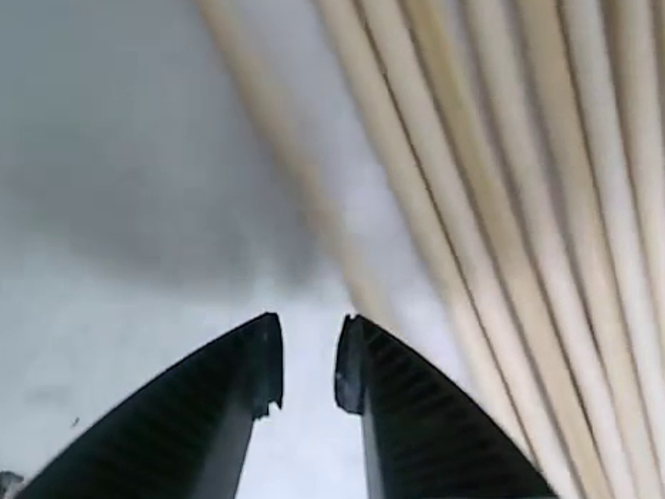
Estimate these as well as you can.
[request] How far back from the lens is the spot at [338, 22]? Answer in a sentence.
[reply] The camera sees the spot at [338, 22] at a depth of 122 millimeters.
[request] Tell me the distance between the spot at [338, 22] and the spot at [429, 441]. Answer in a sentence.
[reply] The vector from the spot at [338, 22] to the spot at [429, 441] has a length of 78 millimeters.
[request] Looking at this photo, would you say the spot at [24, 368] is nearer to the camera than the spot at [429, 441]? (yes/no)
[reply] No
